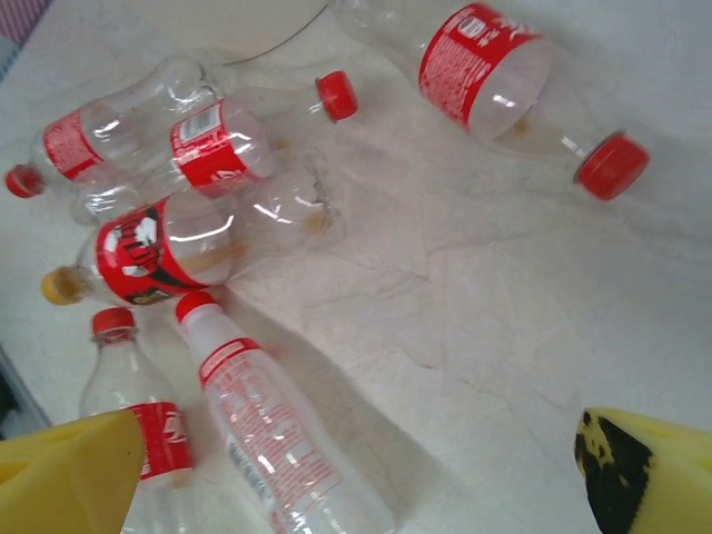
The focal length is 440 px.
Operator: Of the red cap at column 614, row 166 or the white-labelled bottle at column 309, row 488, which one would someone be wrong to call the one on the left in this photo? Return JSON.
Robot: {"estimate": "the red cap"}
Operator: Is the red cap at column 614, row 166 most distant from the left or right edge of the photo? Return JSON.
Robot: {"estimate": "left"}
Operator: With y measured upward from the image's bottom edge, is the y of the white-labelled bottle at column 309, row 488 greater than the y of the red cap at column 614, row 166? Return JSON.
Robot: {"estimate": "no"}
